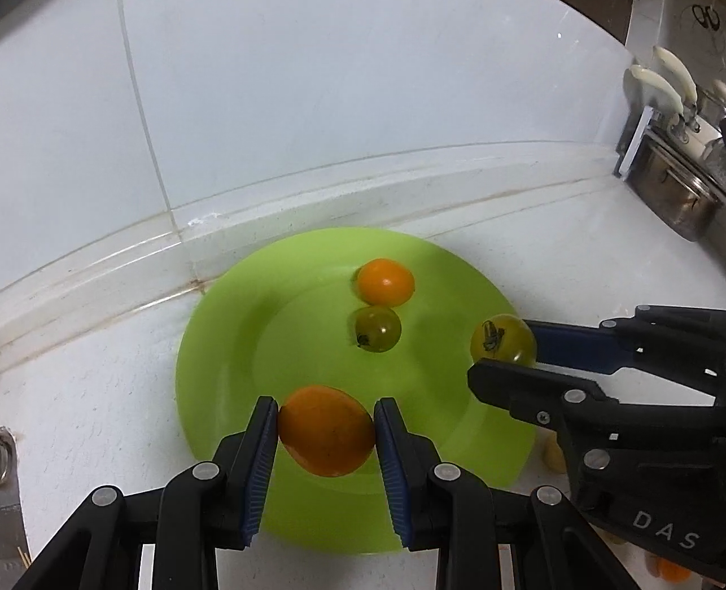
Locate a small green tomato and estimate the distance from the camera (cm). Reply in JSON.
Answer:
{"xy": [376, 328], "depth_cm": 19.9}

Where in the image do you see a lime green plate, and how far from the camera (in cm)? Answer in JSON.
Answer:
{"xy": [239, 342], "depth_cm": 19.8}

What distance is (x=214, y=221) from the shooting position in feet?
0.729

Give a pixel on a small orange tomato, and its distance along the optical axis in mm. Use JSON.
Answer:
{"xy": [384, 282], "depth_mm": 217}

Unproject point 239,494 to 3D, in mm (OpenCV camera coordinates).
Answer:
(-28, 46, 67)

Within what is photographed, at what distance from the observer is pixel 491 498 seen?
6.7cm

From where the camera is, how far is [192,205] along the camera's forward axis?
0.209 meters

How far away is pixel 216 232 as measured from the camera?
0.221 metres

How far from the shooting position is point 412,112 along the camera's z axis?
0.817 ft

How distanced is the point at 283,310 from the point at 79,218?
15.3 cm

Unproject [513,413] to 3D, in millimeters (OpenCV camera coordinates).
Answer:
(61, 45, 122)

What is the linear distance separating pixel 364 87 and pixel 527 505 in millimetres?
248

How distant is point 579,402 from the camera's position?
9.6cm

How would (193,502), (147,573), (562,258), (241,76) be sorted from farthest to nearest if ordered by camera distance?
1. (562,258)
2. (241,76)
3. (147,573)
4. (193,502)

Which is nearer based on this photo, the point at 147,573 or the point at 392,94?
the point at 147,573

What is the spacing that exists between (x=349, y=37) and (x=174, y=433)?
10.51 inches

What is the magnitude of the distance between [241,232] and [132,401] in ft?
0.452

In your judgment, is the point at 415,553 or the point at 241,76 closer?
the point at 415,553

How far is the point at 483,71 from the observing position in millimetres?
247

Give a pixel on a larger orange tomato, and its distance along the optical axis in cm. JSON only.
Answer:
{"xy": [327, 431], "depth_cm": 10.5}

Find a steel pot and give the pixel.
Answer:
(680, 189)

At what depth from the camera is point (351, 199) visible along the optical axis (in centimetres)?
26.5
